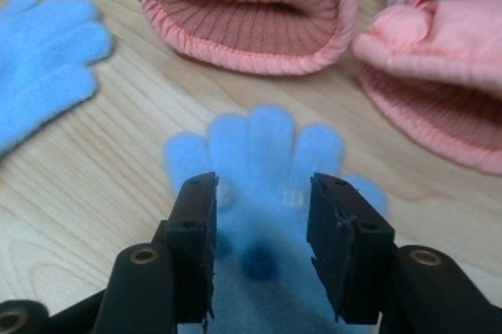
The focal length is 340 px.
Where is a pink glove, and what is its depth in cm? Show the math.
Location: (259, 36)
Edge pixels: (162, 37), (349, 37)
Apparent size = 349 - 162 = 187 px
Real size ≈ 8.5 cm
Distance from the camera = focal length · real size / apparent size = 340 · 8.5 / 187 = 15.5 cm
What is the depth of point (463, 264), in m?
0.126
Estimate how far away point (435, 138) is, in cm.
14.3
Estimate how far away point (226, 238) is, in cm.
11.9
